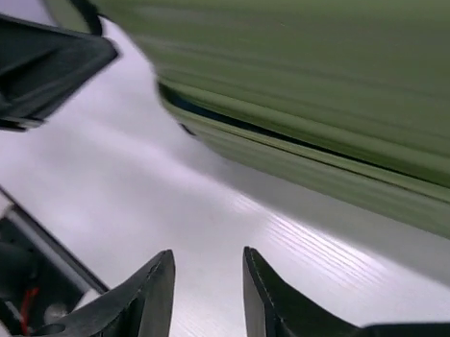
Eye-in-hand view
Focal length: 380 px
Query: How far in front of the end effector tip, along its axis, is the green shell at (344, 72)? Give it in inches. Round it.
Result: ~3 in
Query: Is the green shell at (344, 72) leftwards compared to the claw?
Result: no
